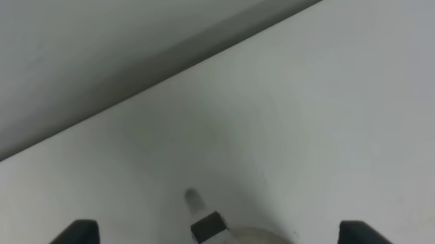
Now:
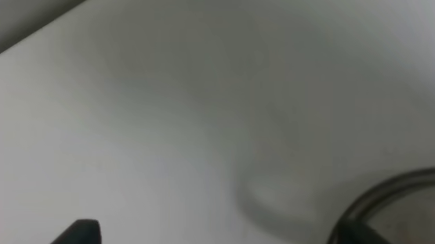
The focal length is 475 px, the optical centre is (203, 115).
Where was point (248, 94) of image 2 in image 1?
[151, 189]
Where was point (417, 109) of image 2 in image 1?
[241, 199]
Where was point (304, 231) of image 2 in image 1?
out of view
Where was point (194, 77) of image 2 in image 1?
[120, 178]
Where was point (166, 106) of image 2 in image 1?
[101, 196]
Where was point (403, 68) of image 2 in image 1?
[234, 177]
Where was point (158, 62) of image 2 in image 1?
[99, 169]
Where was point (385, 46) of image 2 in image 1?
[226, 165]
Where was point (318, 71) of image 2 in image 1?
[191, 177]
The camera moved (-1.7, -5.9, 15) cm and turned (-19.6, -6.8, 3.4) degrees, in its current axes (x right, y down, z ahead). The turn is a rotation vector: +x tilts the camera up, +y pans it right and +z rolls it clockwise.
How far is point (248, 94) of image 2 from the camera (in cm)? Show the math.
Same point in image 1: (151, 189)
Lens distortion: small
Corrected for the turn = (151, 189) rotated by (19.6, 6.8, -3.4) degrees = (208, 26)
Parallax in y = 26 − 94 = -68 px
Pixels from centre = 26 − 115 = -89 px
Depth = (focal length × move down − pixels from centre × move ahead) / parallax = (475 × (-5.9) − (-89) × 15) / (-68) = (-2802.5 − (-1335)) / (-68) = -1467.5 / (-68) = 21.6 cm
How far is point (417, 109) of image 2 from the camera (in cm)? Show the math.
Same point in image 1: (241, 199)
Lens distortion: small
Corrected for the turn = (241, 199) rotated by (19.6, 6.8, -3.4) degrees = (299, 31)
Parallax in x = 299 − 417 = -118 px
Pixels from centre = 299 − 203 = 96 px
Depth = (focal length × move right − pixels from centre × move ahead) / parallax = (475 × (-1.7) − 96 × 15) / (-118) = (-807.5 − 1440) / (-118) = -2247.5 / (-118) = 19.0 cm
